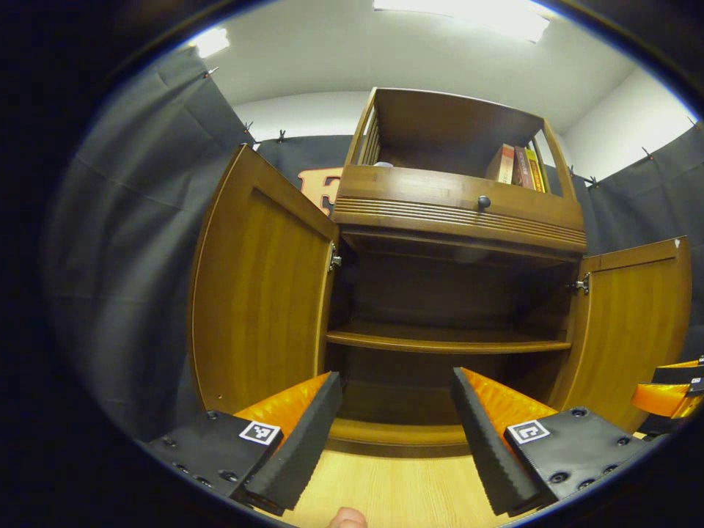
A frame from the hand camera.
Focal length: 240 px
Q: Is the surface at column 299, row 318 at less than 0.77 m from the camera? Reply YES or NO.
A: YES
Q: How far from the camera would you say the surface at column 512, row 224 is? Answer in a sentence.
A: The camera is 0.371 m from the surface at column 512, row 224.
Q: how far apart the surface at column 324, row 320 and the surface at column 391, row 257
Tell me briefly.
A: ~0.403 m
